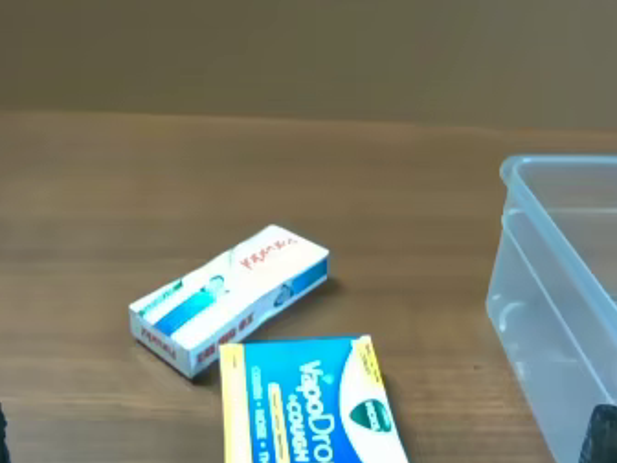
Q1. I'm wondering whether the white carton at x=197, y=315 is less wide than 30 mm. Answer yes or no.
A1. No

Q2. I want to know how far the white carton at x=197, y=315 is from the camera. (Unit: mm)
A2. 323

